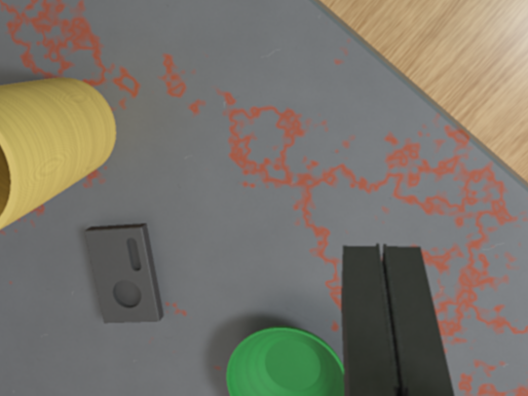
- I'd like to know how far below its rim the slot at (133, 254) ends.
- approximately 0.4 centimetres
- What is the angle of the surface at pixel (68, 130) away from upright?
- approximately 2 degrees
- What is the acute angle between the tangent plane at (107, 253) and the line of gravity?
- approximately 90 degrees
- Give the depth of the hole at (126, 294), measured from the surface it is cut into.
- approximately 0.4 centimetres
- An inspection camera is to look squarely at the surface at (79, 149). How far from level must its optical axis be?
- approximately 2 degrees
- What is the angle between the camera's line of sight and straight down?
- approximately 23 degrees
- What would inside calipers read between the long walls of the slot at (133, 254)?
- approximately 0.8 centimetres
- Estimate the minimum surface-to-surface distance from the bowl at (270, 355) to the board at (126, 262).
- approximately 6.1 centimetres
